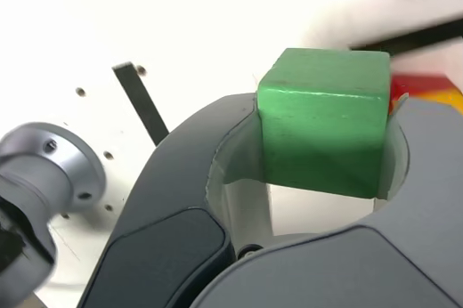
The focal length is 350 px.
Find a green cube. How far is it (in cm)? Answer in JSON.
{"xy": [322, 98], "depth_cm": 9.9}
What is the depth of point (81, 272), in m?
0.43
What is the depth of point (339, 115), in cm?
10.0
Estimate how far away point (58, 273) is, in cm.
44.0
